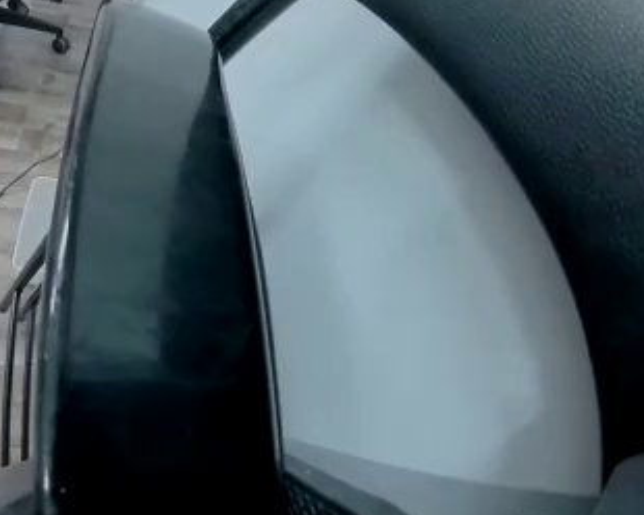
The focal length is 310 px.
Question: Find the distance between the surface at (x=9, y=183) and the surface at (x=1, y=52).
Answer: 66.2 cm.

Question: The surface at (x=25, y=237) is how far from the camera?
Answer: 49.0 cm.

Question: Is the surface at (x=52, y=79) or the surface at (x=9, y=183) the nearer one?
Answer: The surface at (x=9, y=183).

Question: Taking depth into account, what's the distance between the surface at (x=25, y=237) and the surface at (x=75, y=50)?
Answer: 94.2 cm.

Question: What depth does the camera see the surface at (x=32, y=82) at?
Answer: 70.1 cm.

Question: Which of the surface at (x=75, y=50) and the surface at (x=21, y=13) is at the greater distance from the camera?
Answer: The surface at (x=75, y=50).

